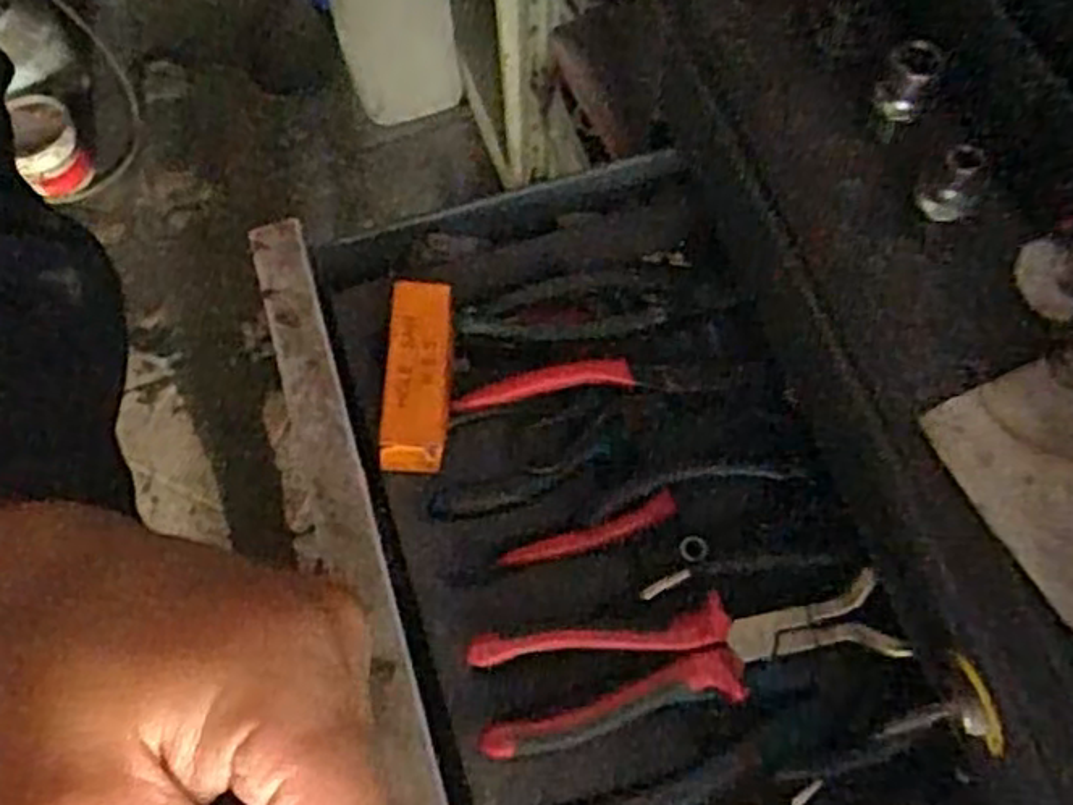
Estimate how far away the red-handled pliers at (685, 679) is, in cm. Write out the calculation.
Edge pixels: (481, 735), (912, 654)
Physical span parallel to the image plane ≈ 17.0 cm
Span in the image = √((912 − 481)² + (735 − 654)²) = 439 px
Focal length ≈ 1010 px
Depth = focal length × physical span / span in the image = 1010 × 17.0 / 439 = 39.1 cm
